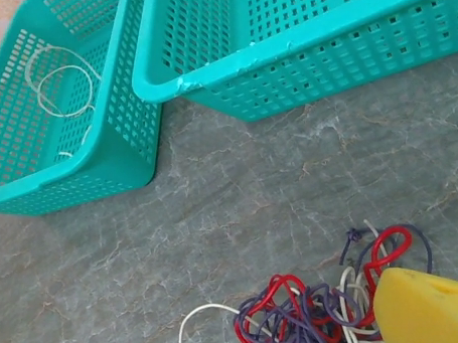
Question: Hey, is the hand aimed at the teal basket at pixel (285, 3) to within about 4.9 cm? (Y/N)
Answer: N

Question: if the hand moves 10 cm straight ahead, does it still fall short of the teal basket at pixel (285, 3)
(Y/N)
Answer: Y

